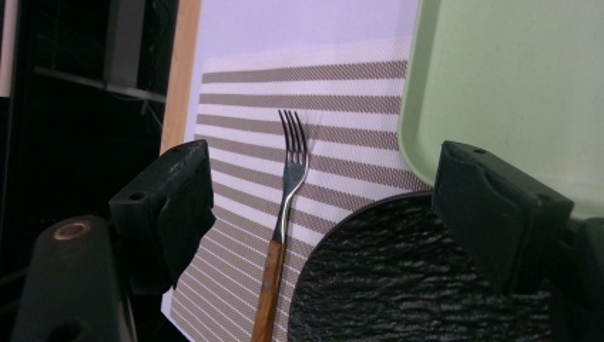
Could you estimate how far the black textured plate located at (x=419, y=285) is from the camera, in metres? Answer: About 0.170 m.
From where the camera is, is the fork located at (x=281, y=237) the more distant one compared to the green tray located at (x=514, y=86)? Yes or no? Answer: Yes.
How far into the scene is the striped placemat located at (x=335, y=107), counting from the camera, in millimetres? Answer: About 226 mm.
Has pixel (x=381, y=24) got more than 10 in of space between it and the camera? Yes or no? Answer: No.
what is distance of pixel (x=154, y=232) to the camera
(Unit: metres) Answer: About 0.073 m.
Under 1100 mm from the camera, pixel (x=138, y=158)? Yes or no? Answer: No.
